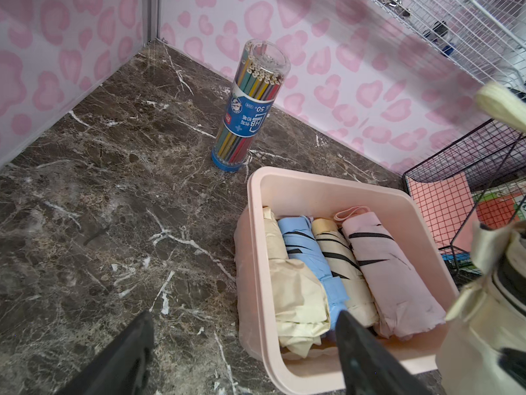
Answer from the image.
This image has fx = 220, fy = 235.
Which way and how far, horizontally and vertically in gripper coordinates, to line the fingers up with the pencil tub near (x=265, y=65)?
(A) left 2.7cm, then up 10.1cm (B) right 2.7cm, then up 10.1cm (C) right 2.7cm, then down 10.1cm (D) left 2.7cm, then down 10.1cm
B
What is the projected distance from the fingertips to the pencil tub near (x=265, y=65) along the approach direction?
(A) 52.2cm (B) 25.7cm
B
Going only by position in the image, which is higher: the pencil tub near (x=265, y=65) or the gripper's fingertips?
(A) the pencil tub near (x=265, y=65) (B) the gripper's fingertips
A
